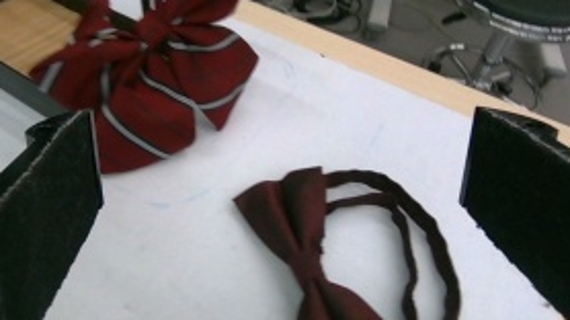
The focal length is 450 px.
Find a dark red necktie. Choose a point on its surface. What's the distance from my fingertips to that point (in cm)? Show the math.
Where the fingertips would meet: at (268, 148), depth: about 11.2 cm
Dark red necktie: at (158, 72), depth: about 25.6 cm
Ahead = object depth - fingertip depth = 25.6 - 11.2 = 14.4 cm
Right of the fingertips: about -5.1 cm
Down from the fingertips: about -3.3 cm
Straight-line distance = sqrt(ahead^2 + right^2 + down^2) = sqrt(14.4^2 + (-5.1)^2 + (-3.3)^2) = 15.6 cm
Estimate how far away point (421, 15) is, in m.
1.710
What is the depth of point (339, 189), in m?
0.278
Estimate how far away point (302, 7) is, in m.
1.669
